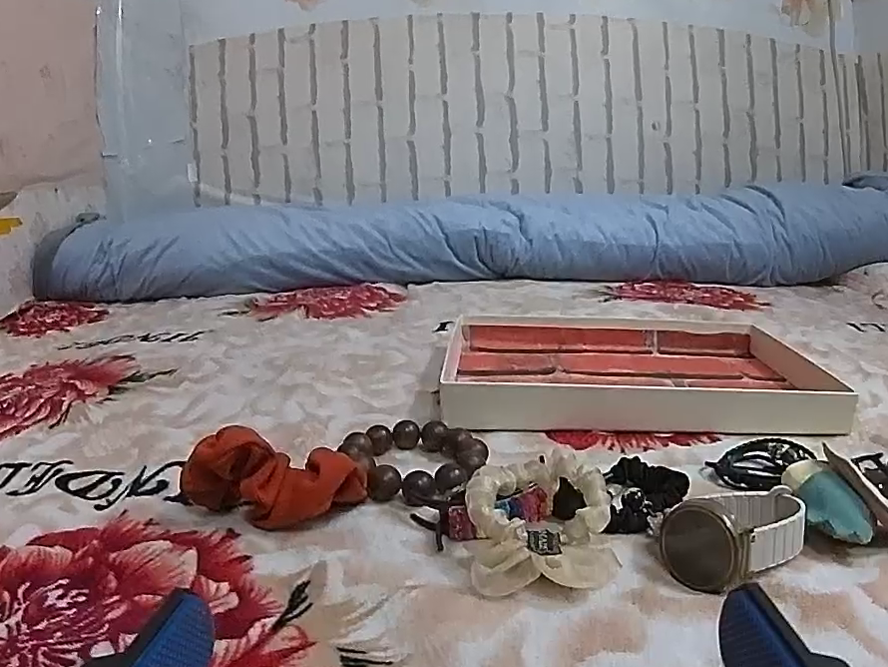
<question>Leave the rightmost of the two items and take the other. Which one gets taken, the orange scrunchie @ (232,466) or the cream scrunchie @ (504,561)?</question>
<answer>The orange scrunchie</answer>
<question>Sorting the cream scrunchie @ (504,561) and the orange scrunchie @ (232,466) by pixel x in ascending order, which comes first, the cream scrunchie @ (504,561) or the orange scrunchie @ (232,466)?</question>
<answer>The orange scrunchie</answer>
